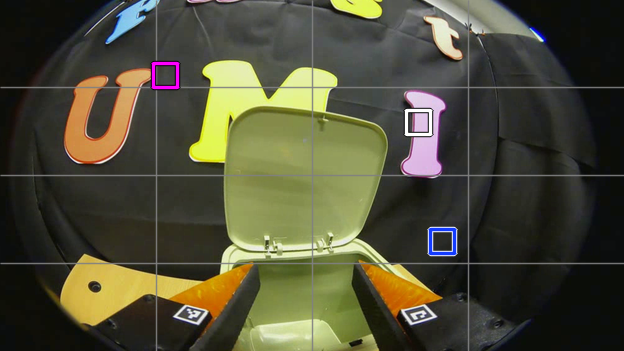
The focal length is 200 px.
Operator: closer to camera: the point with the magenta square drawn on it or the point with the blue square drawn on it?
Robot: It looks like the point with the magenta square drawn on it is nearer.
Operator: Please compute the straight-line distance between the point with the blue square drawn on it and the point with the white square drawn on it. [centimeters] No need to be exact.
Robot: approx 48 centimeters
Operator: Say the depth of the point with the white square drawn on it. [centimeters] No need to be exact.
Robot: The point with the white square drawn on it sits about 49 centimeters away.
